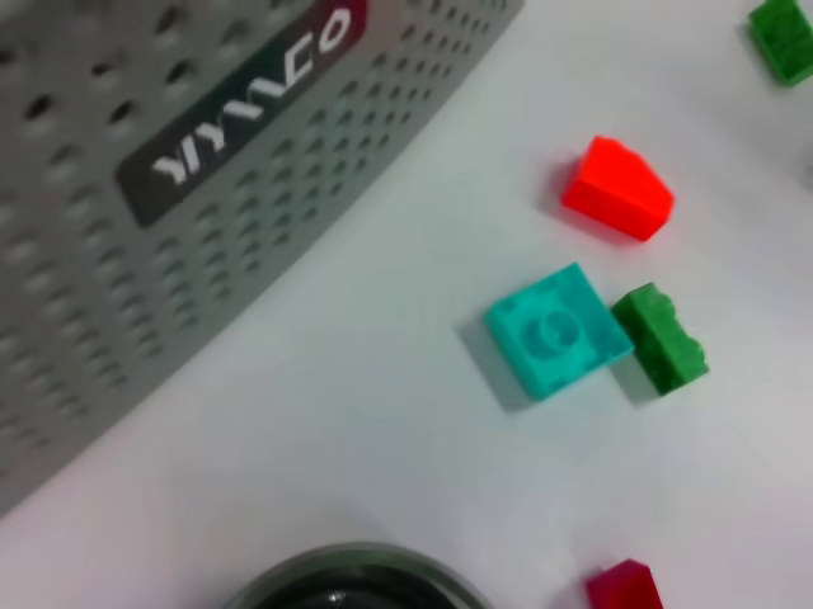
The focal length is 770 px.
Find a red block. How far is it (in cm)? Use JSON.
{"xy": [616, 189], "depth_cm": 24.8}
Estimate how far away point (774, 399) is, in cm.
24.9
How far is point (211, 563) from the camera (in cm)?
20.4
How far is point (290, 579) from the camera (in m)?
0.181
